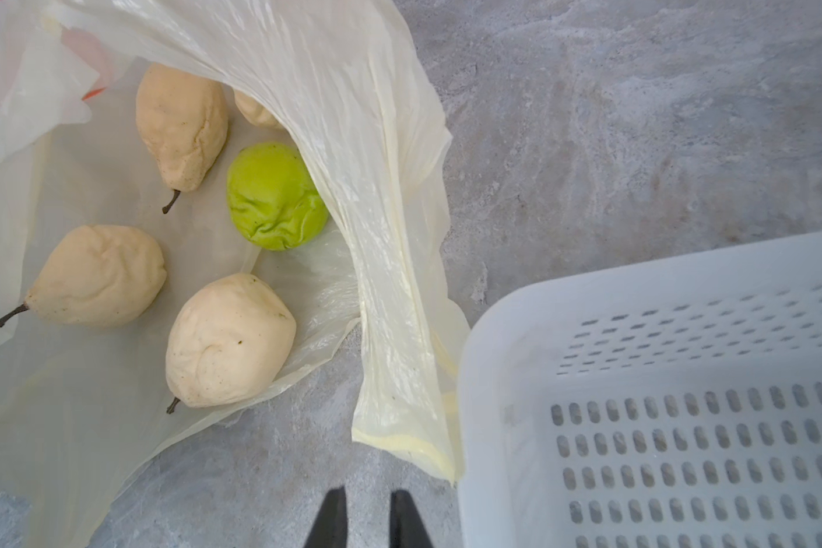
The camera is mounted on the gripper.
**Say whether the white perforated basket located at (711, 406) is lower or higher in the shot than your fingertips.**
higher

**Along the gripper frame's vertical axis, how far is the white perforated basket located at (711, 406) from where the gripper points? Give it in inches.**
down by 2.5 in

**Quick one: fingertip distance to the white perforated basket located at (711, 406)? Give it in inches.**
approx. 8.7 in

